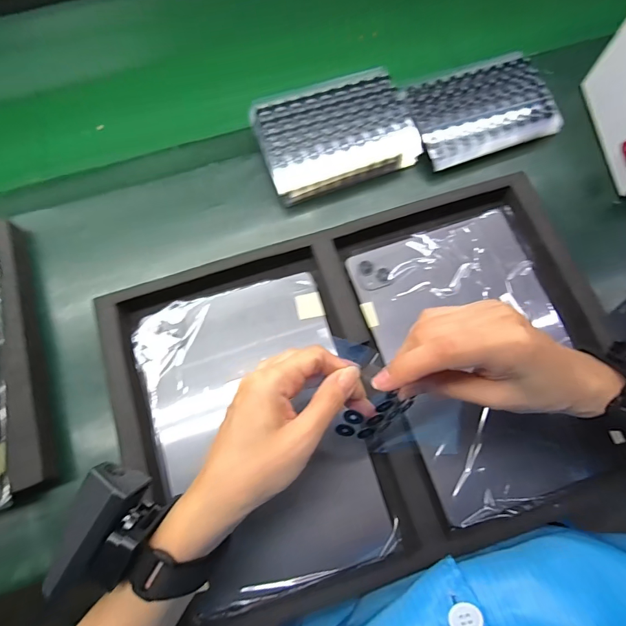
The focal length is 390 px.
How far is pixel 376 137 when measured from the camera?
1.335ft

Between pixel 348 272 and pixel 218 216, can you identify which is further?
pixel 218 216

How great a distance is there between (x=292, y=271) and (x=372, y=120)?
0.179m

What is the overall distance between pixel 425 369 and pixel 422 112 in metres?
0.336

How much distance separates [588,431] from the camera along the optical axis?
32.3 centimetres

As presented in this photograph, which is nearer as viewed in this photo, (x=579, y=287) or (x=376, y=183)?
(x=579, y=287)

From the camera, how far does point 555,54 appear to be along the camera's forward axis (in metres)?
0.470

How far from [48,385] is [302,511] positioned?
10.30 inches

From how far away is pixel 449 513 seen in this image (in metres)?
0.303

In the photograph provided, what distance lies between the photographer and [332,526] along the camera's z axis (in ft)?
1.023

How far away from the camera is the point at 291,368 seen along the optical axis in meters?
0.241

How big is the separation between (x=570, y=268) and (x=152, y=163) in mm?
446

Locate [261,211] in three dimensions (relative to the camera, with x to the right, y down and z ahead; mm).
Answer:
(-55, -107, 429)

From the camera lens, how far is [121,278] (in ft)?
1.321

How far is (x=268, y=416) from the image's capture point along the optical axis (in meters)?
0.222

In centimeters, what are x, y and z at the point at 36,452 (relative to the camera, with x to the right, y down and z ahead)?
(-23.2, 11.8, 32.2)

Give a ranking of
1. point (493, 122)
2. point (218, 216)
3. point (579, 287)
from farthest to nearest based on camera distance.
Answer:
1. point (493, 122)
2. point (218, 216)
3. point (579, 287)

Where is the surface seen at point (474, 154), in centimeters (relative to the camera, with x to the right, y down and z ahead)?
(17.5, -17.0, 43.0)

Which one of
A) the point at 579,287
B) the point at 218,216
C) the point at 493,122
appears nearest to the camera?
the point at 579,287

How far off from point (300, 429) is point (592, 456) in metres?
0.272

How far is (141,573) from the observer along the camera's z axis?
0.206m

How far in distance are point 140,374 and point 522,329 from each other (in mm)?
305

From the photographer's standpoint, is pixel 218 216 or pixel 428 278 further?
pixel 218 216
